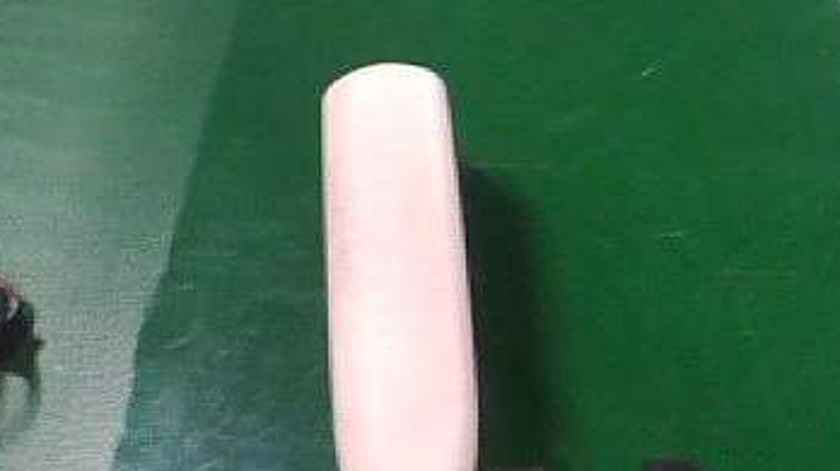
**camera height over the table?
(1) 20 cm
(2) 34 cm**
2

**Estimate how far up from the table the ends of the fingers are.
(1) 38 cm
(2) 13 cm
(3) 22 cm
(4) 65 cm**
3

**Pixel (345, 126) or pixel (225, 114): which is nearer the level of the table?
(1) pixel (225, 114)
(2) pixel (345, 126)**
1

